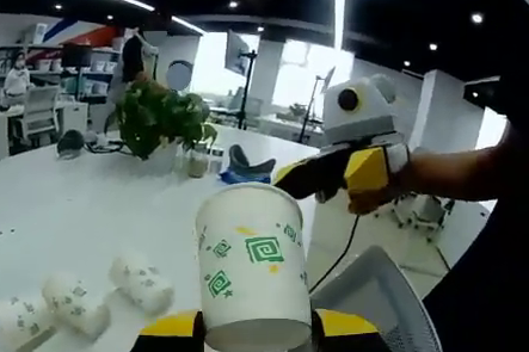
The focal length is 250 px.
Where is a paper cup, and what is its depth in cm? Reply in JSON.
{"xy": [256, 304], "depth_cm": 9.2}
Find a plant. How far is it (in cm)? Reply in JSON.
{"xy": [155, 116], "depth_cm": 70.7}
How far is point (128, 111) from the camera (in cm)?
68.9
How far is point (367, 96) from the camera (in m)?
0.219
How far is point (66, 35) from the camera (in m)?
3.445
